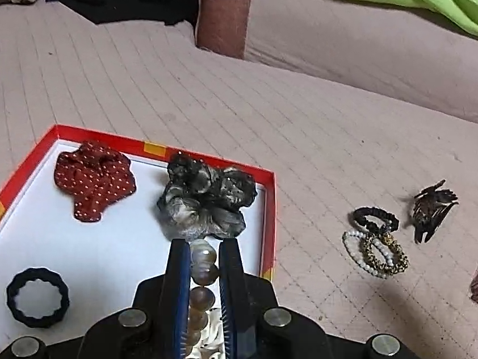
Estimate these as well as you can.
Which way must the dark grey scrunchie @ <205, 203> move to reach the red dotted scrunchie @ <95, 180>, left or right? Left
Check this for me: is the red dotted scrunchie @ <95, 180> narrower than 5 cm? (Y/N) N
